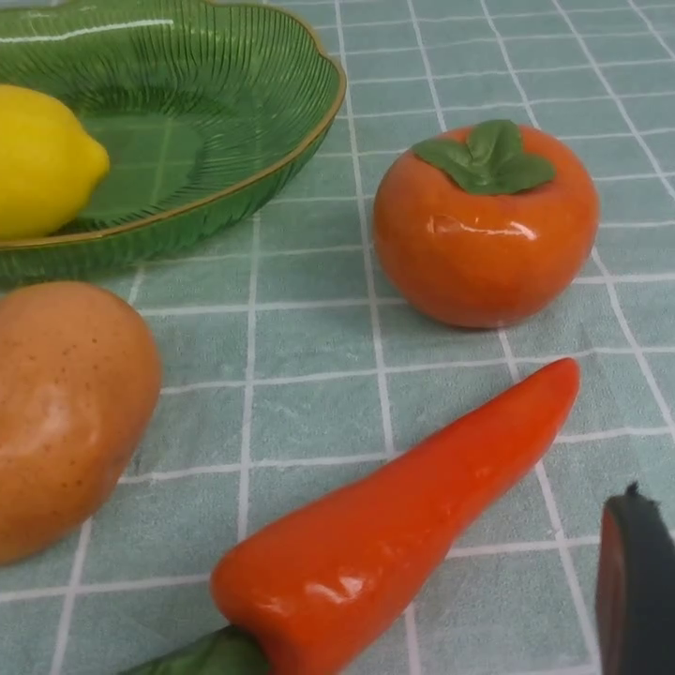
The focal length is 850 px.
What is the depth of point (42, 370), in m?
0.241
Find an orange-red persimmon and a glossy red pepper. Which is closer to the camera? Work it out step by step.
Orange-red persimmon: pixel (485, 235), depth ≈ 28.7 cm
Glossy red pepper: pixel (396, 506), depth ≈ 23.4 cm
Depths: 23.4 < 28.7
Answer: glossy red pepper
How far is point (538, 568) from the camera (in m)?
0.253
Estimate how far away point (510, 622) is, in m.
0.241
